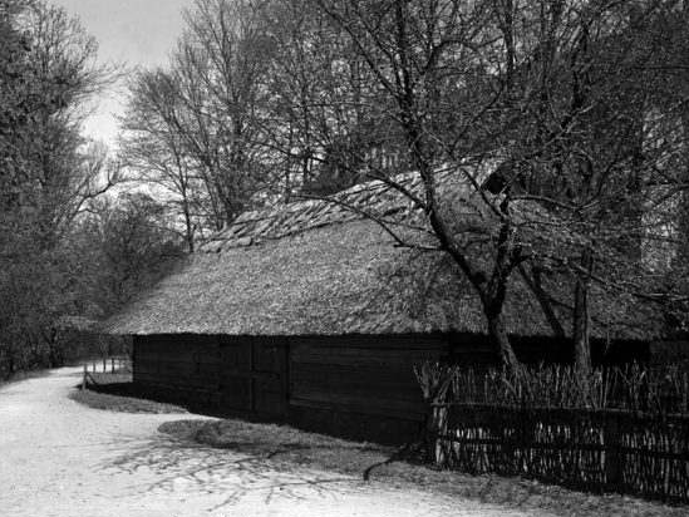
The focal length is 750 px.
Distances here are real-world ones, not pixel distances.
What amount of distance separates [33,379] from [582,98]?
25.8m

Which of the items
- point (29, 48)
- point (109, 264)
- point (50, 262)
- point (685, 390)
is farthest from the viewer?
point (109, 264)

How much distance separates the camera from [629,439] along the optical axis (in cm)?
909

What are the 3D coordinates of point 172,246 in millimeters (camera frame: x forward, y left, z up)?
(45382, 10449, 725)

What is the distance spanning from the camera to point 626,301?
45.7ft

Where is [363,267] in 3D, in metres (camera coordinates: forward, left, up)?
(15.48, -0.39, -0.19)

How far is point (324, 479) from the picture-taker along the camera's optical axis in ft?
34.2

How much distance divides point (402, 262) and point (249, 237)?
382 inches

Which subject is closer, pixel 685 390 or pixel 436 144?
pixel 685 390

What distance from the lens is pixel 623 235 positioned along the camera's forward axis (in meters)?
12.8

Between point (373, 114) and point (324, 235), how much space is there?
6.86 meters

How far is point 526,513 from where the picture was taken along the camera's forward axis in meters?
8.58

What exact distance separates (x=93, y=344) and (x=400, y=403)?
38781 mm

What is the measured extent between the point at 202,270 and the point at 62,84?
34.5ft

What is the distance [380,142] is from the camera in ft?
40.2

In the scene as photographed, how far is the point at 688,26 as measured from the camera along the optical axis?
14.2 metres

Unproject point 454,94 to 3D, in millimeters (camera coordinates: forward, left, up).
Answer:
(12345, -1827, 2709)

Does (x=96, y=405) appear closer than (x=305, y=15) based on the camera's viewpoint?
No

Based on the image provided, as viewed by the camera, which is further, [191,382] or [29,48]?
[191,382]

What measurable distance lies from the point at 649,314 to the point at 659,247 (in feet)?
9.88

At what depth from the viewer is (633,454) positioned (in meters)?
8.99

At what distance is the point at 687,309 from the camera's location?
594 inches

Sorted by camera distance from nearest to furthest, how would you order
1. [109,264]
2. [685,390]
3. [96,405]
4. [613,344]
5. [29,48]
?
[685,390]
[29,48]
[613,344]
[96,405]
[109,264]
